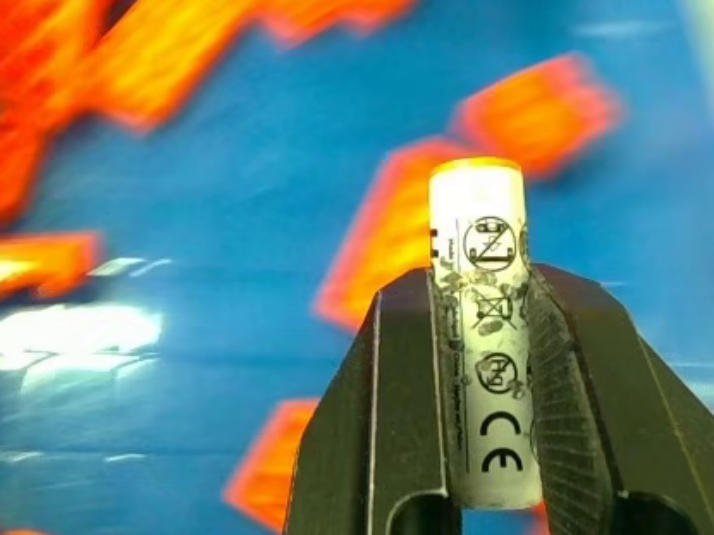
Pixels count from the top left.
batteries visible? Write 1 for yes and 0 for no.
1
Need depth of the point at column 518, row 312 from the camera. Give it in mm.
about 88 millimetres
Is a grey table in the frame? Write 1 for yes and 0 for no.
0
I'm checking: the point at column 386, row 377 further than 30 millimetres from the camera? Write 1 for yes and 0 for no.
1
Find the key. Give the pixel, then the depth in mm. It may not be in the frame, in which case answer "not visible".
not visible
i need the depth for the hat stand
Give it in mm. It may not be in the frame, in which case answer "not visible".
not visible
